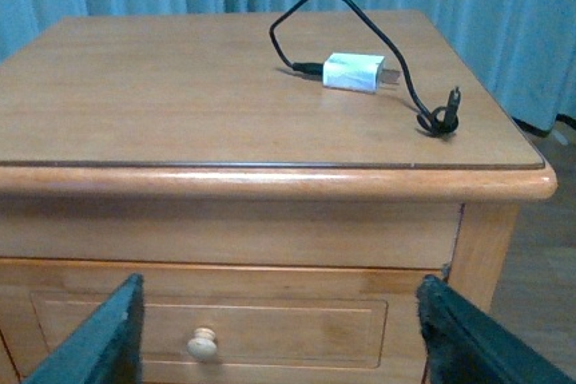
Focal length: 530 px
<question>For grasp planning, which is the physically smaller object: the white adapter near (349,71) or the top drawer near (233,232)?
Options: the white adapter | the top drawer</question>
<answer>the white adapter</answer>
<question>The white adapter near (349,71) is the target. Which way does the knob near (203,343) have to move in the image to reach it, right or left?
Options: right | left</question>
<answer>right</answer>
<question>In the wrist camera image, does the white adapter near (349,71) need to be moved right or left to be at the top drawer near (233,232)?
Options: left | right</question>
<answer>left</answer>
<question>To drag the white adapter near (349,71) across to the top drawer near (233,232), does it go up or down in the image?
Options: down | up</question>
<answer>down</answer>
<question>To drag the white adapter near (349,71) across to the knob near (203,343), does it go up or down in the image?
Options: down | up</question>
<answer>down</answer>
